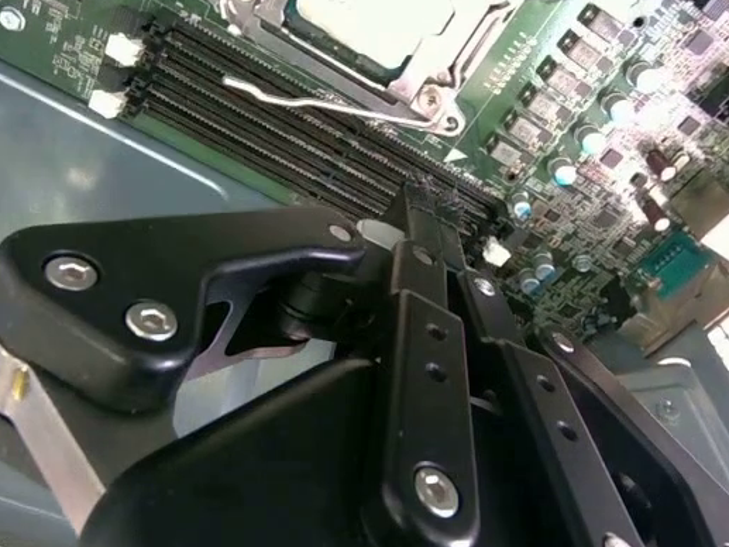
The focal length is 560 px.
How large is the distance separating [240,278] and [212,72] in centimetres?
12.3

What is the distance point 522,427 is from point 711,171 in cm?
17.1

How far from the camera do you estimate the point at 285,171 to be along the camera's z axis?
0.212 meters

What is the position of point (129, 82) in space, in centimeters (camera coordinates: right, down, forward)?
(-7.7, -6.3, 18.2)

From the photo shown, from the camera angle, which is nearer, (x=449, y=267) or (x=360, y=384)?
(x=360, y=384)

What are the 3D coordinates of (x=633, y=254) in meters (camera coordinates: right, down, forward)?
(0.111, -0.008, 0.228)

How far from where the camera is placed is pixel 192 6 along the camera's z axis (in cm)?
18.0

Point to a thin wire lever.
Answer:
(368, 114)

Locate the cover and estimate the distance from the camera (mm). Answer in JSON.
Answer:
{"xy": [471, 7], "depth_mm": 170}

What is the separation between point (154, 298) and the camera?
0.076m

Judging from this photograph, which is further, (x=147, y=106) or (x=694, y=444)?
(x=147, y=106)

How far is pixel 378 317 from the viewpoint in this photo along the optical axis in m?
0.103

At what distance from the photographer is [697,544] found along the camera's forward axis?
0.078 meters

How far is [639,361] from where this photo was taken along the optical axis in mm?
224

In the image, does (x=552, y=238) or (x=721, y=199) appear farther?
(x=552, y=238)

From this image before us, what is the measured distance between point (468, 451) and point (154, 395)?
0.040 meters

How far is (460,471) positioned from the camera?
0.067m

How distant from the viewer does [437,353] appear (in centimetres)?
8.7

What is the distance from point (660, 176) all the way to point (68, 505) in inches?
7.80
